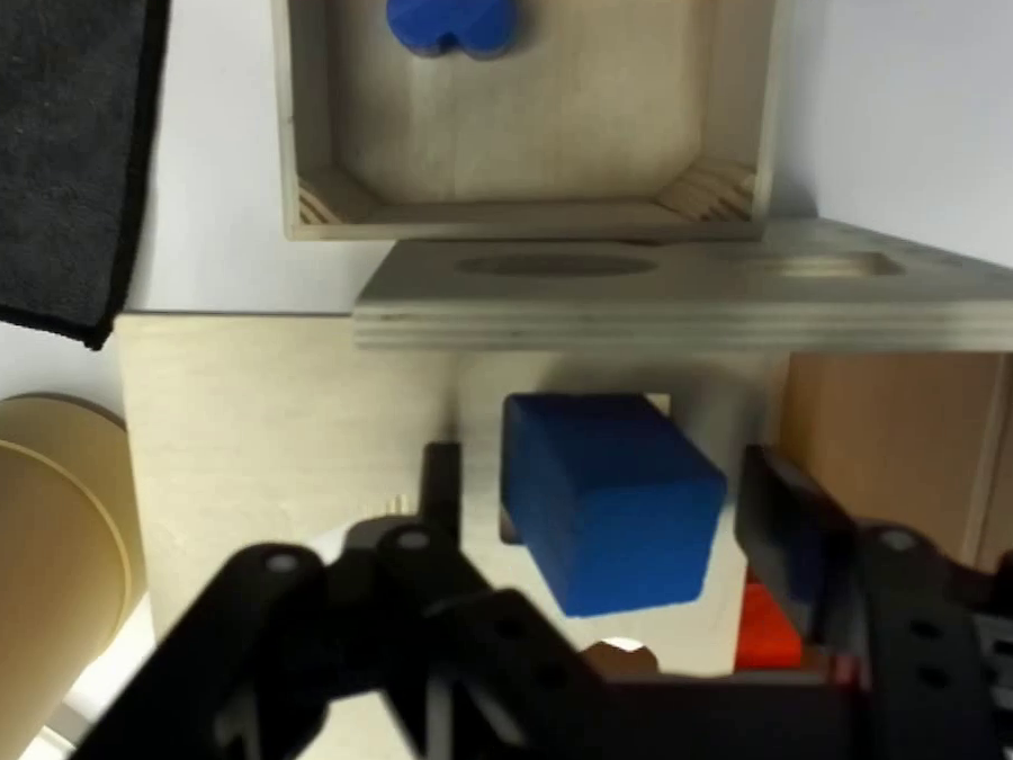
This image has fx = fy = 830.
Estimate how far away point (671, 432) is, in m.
0.152
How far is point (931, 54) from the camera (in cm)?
26.3
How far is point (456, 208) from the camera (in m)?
0.267
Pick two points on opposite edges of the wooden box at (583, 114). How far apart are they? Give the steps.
Actual span ≈ 12.9 cm
Endpoints: (280, 114), (774, 114)
Span in pixels = 774 - 280 = 494 px
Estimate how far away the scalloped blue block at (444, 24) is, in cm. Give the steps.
Actual span ≈ 3.5 cm
Endpoints: (388, 24), (517, 24)
Span in pixels = 517 - 388 = 129 px
Distance = focal length * actual span / span in pixels = 830 * 3.5 / 129 = 22.5 cm
